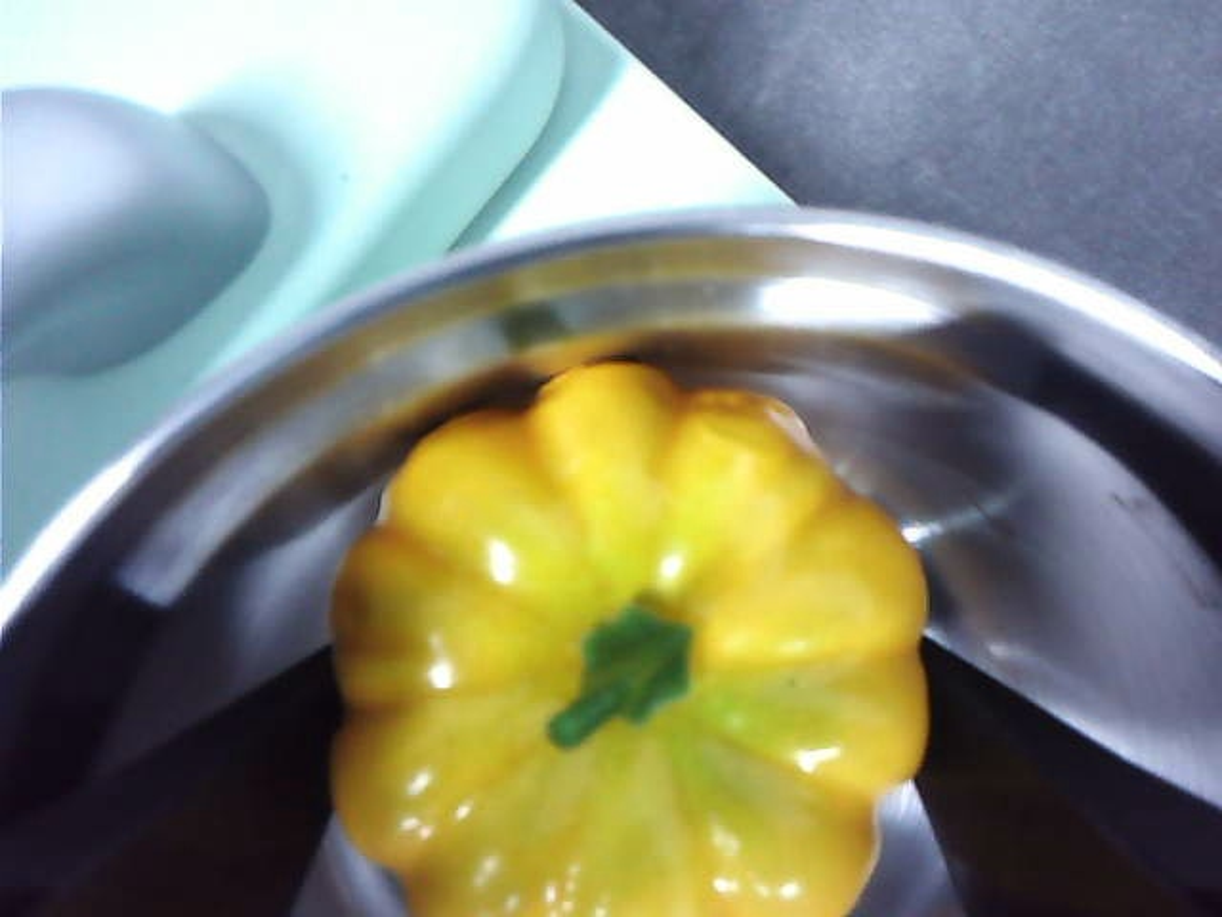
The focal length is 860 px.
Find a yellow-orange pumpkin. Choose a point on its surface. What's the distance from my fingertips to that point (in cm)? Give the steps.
Where the fingertips would meet: at (633, 662), depth ~ 12.3 cm
Yellow-orange pumpkin: at (629, 648), depth ~ 8.9 cm
Ahead = object depth - fingertip depth = 8.9 - 12.3 = -3.4 cm
Right of the fingertips ~ -0.1 cm
Down from the fingertips ~ -1.0 cm
Total distance = sqrt(ahead**2 + right**2 + down**2) = sqrt((-3.4)**2 + (-0.1)**2 + (-1.0)**2) = 3.5 cm
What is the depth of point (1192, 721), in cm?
11.2
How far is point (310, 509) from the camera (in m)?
0.10
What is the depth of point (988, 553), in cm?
12.9
